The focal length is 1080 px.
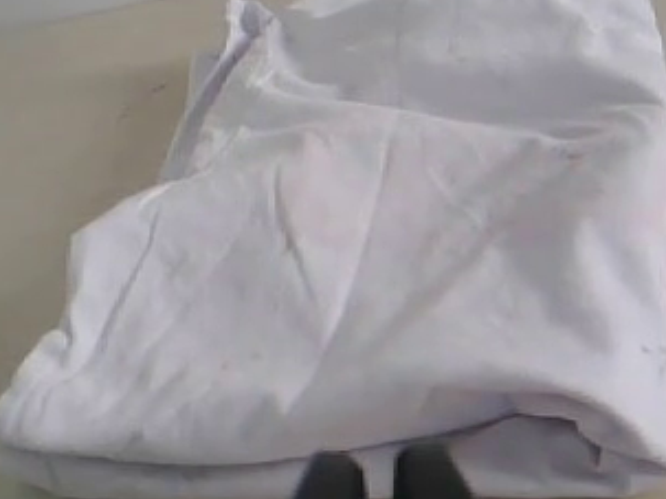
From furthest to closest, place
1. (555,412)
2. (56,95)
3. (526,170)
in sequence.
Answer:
(56,95) > (526,170) > (555,412)

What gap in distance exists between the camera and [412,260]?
1.230 feet

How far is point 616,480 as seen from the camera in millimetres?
307

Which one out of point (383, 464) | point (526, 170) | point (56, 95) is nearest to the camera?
point (383, 464)

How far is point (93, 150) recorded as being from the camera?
1.858ft

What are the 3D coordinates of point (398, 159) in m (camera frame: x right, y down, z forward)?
(0.025, -0.035, 0.415)

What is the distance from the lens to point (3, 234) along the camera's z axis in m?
0.526

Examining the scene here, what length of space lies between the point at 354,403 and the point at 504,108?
0.530 feet

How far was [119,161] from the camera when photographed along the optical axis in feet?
1.803

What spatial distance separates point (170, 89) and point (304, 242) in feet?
0.793

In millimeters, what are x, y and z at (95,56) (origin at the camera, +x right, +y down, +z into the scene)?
(-144, -117, 663)

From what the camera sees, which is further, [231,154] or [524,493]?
[231,154]

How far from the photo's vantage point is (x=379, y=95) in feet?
1.532

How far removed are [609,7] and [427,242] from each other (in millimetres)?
151

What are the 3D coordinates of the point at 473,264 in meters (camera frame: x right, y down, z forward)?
(0.047, 0.005, 0.358)

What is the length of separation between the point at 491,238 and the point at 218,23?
336mm

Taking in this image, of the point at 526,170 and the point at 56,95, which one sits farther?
the point at 56,95

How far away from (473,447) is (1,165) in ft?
1.146

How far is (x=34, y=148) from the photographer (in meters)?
0.588

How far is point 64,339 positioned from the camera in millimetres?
387

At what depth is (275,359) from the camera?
36.2 centimetres

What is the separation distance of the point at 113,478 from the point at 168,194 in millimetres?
113

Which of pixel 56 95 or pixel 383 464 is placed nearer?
pixel 383 464
